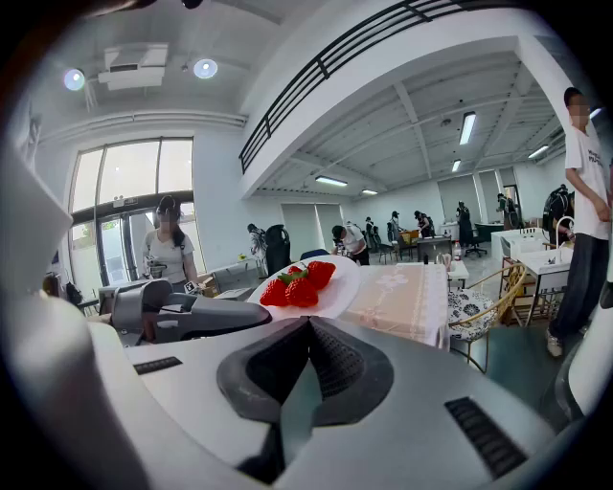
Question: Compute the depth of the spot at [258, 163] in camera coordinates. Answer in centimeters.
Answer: It's roughly 256.9 centimeters from the lens.

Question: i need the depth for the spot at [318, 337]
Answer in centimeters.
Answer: About 8.9 centimeters from the camera.

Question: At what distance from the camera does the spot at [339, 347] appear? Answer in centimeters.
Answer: It's roughly 6.9 centimeters from the lens.

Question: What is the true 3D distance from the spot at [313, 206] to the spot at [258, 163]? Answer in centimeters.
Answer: 279.0 centimeters

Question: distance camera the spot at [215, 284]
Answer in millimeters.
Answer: Somewhere near 2512 millimeters.

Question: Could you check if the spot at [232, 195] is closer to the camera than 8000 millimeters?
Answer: Yes.

